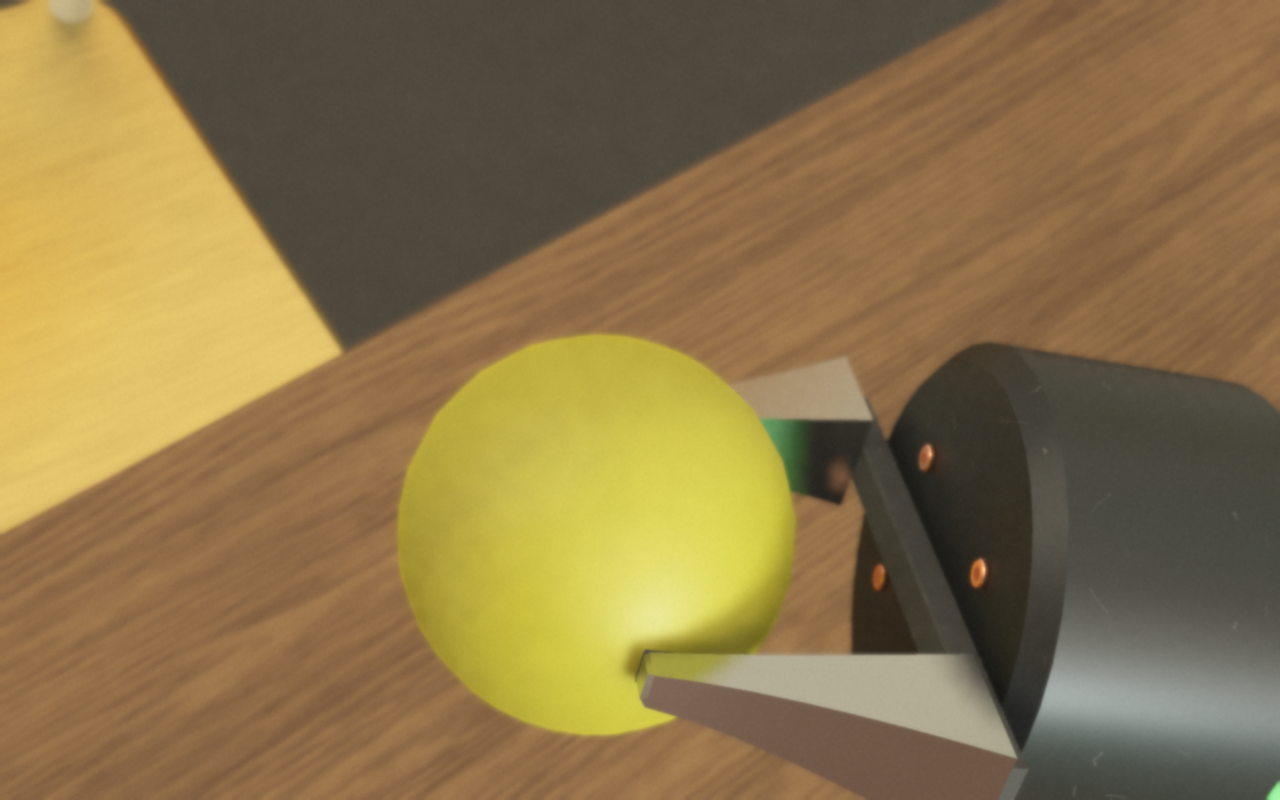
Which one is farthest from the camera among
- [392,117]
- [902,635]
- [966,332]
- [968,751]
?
[392,117]

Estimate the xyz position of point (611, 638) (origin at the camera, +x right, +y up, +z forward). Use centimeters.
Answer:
(-0.4, -3.6, 27.4)

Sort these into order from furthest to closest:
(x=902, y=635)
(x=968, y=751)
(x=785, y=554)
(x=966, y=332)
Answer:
(x=966, y=332) > (x=902, y=635) > (x=785, y=554) > (x=968, y=751)

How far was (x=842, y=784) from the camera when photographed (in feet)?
0.904

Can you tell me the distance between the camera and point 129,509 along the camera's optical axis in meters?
0.562

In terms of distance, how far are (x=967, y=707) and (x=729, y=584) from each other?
0.132 feet

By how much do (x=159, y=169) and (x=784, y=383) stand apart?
92.5 cm

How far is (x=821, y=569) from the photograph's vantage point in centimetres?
61.2

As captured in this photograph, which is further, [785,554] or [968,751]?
[785,554]

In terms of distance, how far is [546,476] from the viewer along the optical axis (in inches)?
10.79

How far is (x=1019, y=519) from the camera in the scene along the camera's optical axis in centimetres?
28.8

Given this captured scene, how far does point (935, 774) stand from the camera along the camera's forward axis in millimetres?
270

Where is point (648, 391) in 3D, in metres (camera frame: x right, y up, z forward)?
(0.001, 0.001, 0.283)

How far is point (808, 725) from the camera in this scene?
0.892 feet

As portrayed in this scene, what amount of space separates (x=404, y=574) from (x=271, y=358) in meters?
0.872

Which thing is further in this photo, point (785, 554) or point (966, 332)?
point (966, 332)

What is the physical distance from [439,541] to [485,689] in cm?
2.6

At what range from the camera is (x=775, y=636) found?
594mm

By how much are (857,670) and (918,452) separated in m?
0.066

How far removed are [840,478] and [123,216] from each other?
2.993 ft

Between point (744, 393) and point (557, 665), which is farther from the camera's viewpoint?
point (744, 393)

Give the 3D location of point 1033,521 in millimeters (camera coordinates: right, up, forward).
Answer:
(62, -19, 284)

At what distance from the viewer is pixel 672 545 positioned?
27.4 centimetres
